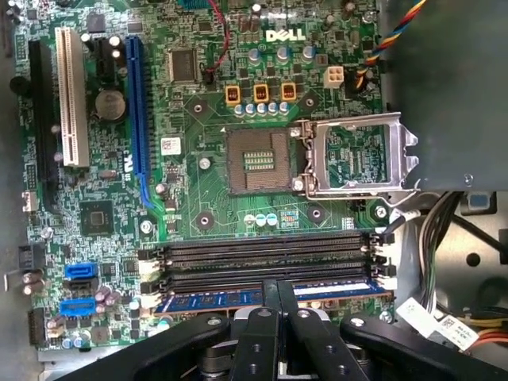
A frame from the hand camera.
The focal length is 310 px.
Prompt: Dragging the mouse pointer from the open processor socket to the ram in this image, which way would it move, right or left? Return JSON.
Response: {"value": "right"}

Prompt: Trimming the picture strip by strip from its top, does the ram survive longer than the open processor socket? Return JSON.
Response: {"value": "yes"}

Prompt: If your gaze crosses the photo side to side and lands on the open processor socket later than the ram, which edge is it heading toward, right or left? Return JSON.
Response: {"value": "left"}

